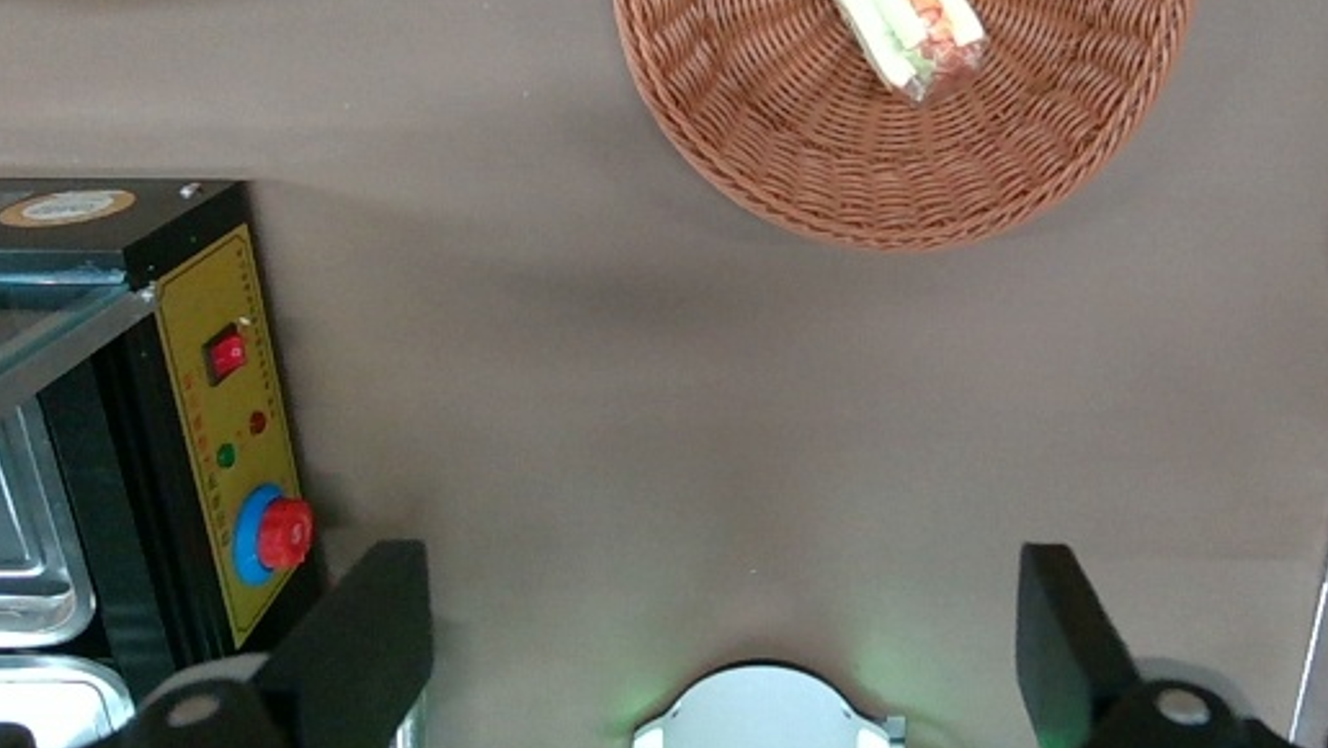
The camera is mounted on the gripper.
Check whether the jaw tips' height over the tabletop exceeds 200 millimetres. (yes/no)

Yes

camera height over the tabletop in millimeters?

It's 565 millimetres up.

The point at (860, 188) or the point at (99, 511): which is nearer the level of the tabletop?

It's the point at (860, 188).

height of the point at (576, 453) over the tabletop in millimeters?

Its height is 0 millimetres.

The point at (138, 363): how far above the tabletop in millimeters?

Its height is 128 millimetres.

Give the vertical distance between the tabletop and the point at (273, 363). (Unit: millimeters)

Its height is 16 millimetres.

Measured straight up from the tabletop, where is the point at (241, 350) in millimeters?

Its height is 47 millimetres.

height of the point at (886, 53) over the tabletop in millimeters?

It's 122 millimetres up.

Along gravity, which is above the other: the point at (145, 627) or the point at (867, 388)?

It's the point at (145, 627).

